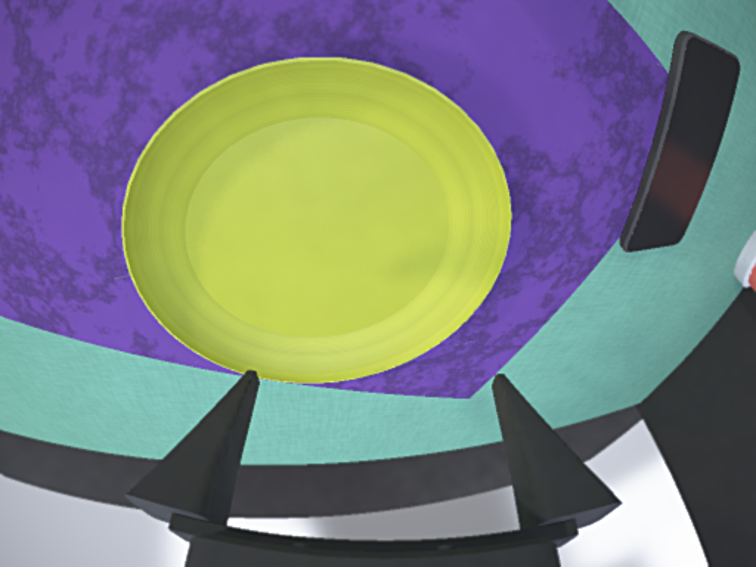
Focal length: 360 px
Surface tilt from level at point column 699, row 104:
0 deg
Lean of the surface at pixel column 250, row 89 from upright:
56 deg
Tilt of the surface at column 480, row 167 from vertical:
54 deg
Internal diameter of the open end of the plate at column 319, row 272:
16.5 centimetres
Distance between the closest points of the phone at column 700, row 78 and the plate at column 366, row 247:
9.8 centimetres
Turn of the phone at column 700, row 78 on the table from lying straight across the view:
87 deg
